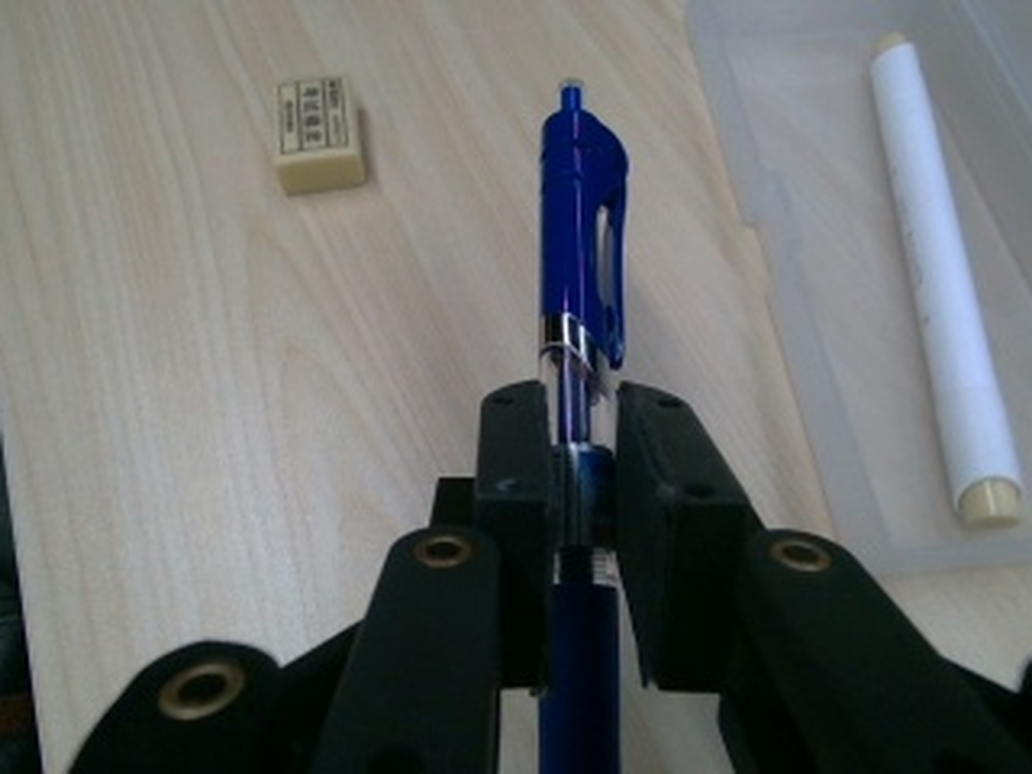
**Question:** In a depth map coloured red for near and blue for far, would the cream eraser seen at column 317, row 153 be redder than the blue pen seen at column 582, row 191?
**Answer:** no

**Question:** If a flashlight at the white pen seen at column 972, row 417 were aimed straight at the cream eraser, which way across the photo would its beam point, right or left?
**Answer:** left

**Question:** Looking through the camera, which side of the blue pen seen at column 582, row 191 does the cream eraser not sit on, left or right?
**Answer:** right

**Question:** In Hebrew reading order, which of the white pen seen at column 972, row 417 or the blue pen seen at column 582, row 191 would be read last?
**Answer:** the blue pen

